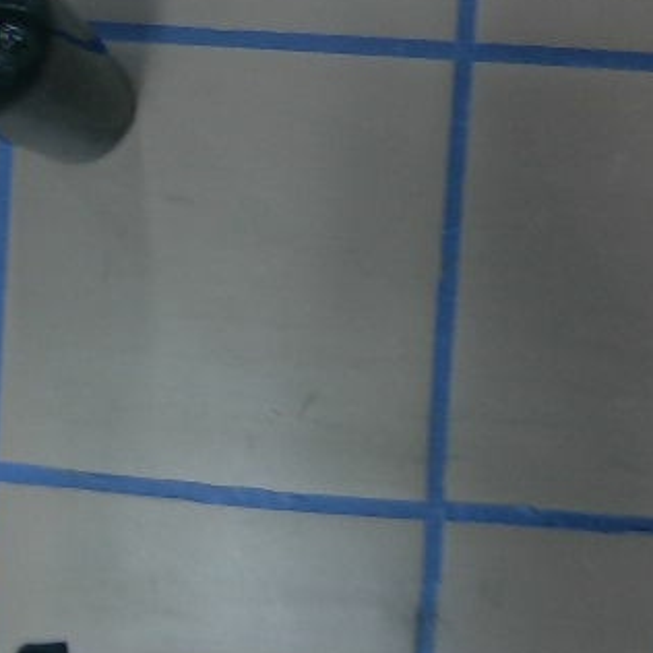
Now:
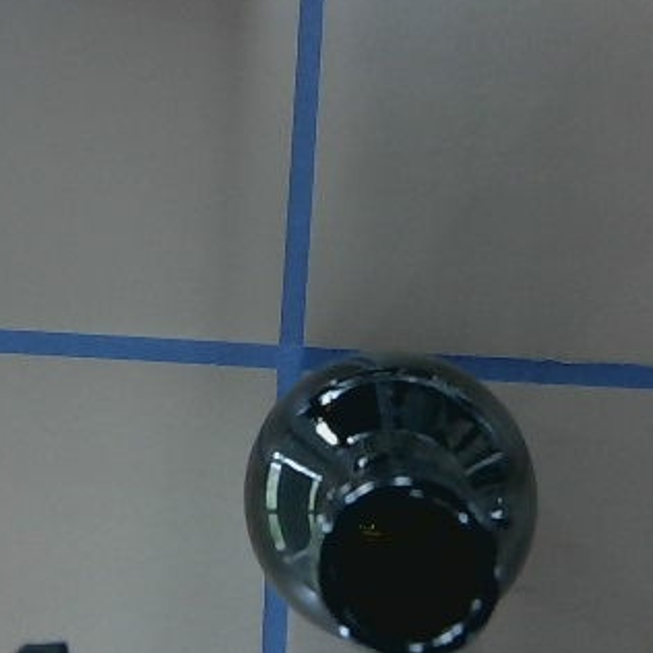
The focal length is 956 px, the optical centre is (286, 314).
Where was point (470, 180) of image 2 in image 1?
out of view
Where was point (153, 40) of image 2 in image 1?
out of view
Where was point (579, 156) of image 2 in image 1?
out of view
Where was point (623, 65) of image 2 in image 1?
out of view
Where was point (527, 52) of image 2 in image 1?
out of view
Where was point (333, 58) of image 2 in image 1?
out of view
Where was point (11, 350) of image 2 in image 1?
out of view
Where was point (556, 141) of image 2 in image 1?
out of view
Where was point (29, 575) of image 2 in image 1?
out of view
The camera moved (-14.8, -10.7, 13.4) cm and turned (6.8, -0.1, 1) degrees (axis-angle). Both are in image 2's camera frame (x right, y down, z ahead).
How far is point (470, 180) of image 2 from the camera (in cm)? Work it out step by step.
In image 1: out of view, so can't triangulate
Depth by eye ≈ 39.2 cm
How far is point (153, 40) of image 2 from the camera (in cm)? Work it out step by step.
In image 1: out of view, so can't triangulate
Depth by eye ≈ 40.5 cm
